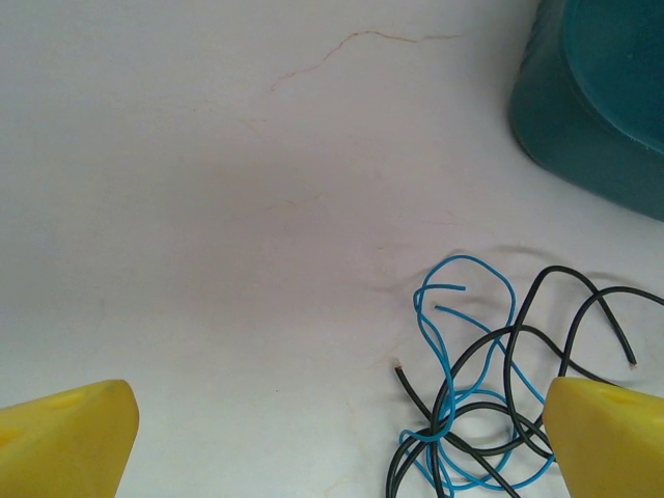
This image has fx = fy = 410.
**Question:** Q: in the end effector's frame, how should the end effector translate to align with the teal bin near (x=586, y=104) in centimeters?
**Answer:** 11.0 cm to the right, 5.2 cm up

**Question:** Robot, how far forward along the gripper's pointing direction is the teal bin from your fingertips in centimeters?
**Answer:** 12.0 cm

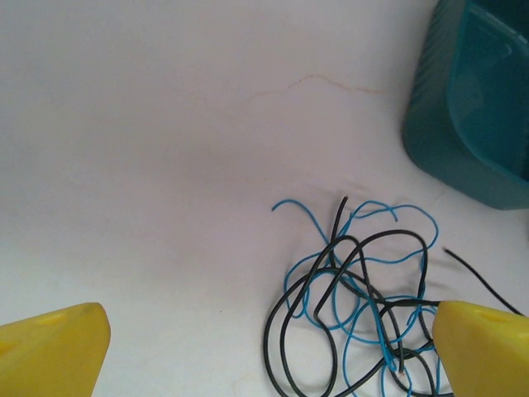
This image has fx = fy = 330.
**Question:** Robot, how far forward along the gripper's pointing direction is the teal bin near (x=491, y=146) from your fingertips in centimeters?
**Answer:** 24.2 cm

